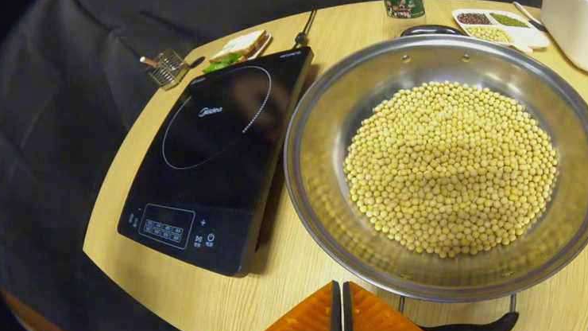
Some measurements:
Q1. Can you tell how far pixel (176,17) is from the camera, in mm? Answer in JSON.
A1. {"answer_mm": 662}

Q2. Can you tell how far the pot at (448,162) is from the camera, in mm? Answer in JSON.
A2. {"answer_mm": 196}

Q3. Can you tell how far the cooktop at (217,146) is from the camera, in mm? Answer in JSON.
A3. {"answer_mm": 287}

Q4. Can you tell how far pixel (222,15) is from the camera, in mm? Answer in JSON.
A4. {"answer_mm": 679}

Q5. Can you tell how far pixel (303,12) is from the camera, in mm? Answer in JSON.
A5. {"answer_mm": 562}

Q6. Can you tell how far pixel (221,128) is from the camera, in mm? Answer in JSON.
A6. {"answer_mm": 303}

